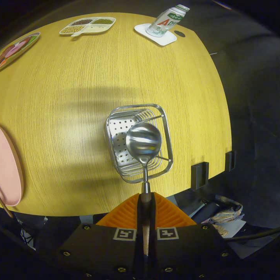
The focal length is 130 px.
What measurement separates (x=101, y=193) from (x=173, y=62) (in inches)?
17.35

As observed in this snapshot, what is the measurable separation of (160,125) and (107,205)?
9.46 inches

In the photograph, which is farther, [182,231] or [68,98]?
[68,98]

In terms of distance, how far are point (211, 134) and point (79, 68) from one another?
1.395 feet

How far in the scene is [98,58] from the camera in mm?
235

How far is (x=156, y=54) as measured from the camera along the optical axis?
0.949ft

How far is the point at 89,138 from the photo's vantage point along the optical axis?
233 mm

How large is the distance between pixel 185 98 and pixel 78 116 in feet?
0.899

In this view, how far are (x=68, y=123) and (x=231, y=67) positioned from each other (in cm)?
86.8

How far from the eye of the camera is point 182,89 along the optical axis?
1.039 ft

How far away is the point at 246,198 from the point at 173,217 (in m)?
1.111

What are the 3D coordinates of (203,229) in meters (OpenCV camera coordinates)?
(0.040, 0.067, 0.055)

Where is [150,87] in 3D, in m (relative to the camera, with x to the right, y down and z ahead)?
(0.023, -0.142, 0.280)

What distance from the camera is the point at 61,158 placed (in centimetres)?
21.1

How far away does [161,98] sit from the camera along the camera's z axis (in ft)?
0.951

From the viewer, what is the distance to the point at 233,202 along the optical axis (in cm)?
79.1

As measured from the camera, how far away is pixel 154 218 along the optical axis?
8.3cm

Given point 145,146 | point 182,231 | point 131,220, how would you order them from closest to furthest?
1. point 182,231
2. point 131,220
3. point 145,146

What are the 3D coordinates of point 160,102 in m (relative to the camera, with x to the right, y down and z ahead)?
(0.047, -0.104, 0.289)

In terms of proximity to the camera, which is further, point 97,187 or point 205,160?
point 205,160

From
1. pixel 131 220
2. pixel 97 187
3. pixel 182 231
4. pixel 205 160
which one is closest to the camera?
pixel 182 231

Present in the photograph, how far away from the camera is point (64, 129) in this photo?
0.214 meters

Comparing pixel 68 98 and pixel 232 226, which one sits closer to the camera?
pixel 68 98
